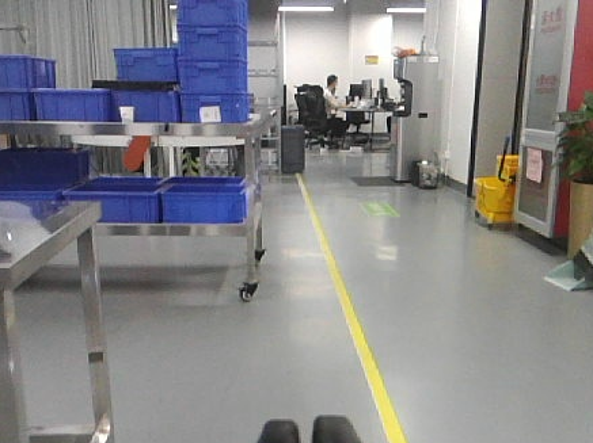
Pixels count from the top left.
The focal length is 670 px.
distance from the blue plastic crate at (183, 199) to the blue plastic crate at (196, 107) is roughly 17.9 inches
